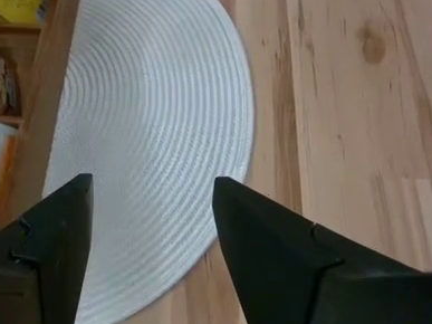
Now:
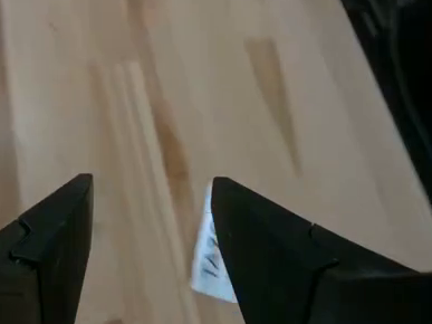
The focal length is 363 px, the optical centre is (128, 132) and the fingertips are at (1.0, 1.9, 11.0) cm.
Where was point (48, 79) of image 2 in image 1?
[334, 189]
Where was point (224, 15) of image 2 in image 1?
out of view
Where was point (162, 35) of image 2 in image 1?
out of view
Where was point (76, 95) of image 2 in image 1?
[360, 207]
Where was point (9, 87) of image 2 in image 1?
[301, 195]
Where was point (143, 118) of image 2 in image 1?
[429, 234]
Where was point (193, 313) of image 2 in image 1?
out of view
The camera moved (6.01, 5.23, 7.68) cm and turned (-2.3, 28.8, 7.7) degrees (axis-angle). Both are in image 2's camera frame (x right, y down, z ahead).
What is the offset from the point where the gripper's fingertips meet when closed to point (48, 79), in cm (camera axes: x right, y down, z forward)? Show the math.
Match in image 1: (334, 189)
Lens distortion: small
With the camera's turn undone = (334, 189) rotated by (2.3, -28.8, -7.7) degrees = (137, 154)
Shift in x = 137 - 48 = 89 px
Pixels from centre = 137 - 128 = 9 px
Depth = (focal length × move right - pixels from centre × move ahead) / shift = (363 × 6.01 - 9 × 7.68) / 89 = (2181.63 - 69.12) / 89 = 2112.51 / 89 = 23.7 cm
Right of the camera = (x - centre x) × depth / focal length = (48 - 128) × 23.7 / 363 = -5.2 cm
Down from the camera = (y - centre y) × depth / focal length = (79 - 132) × 23.7 / 363 = -3.5 cm
From the fingertips = (right, down, depth) - fingertips = (-5.2, -3.5, 23.7) - (1.0, 1.9, 11.0) = (-6.2, -5.4, 12.7) cm
Would closing now pinch that exact spot? no
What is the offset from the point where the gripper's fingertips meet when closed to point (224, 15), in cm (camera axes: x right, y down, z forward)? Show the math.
Match in image 1: out of view, so can't triangulate
Depth by eye ≈ 30.3 cm
Right of the camera ≈ 8.1 cm
Down from the camera ≈ -9.9 cm
From the fingertips = (right, down, depth) - fingertips = (8.1, -9.9, 30.3) - (1.0, 1.9, 11.0) = (7.1, -11.8, 19.3) cm
Would closing now pinch that exact spot? no
